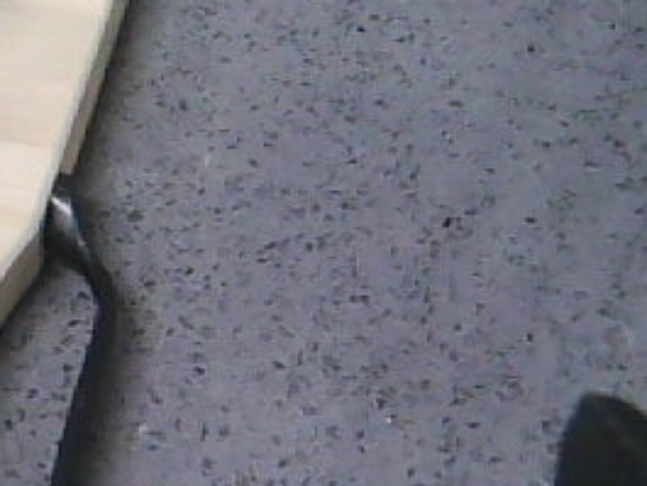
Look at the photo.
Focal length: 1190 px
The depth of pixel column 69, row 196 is 10.2 inches.
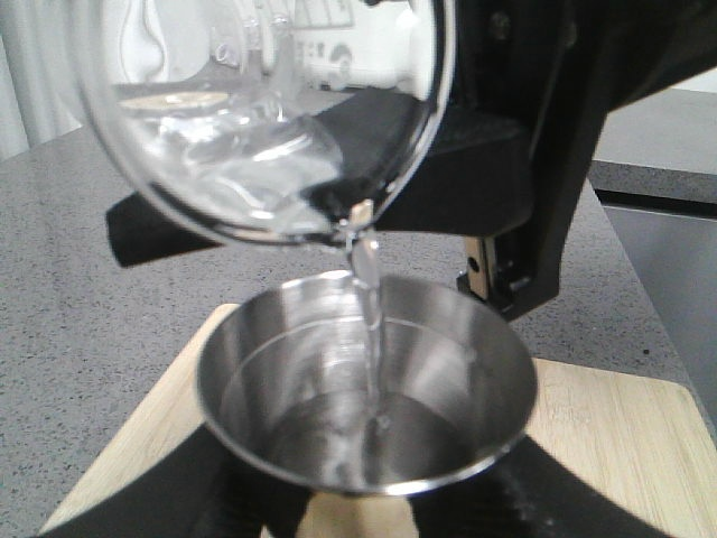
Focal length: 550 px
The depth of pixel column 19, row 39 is 23.8 inches.
